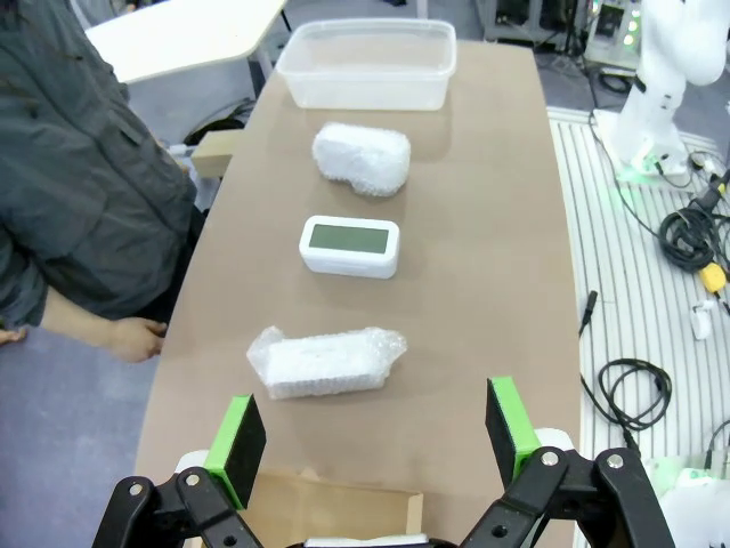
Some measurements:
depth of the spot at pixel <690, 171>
77.6 centimetres
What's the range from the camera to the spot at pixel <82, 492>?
128.3 centimetres
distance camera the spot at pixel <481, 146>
69.1 centimetres
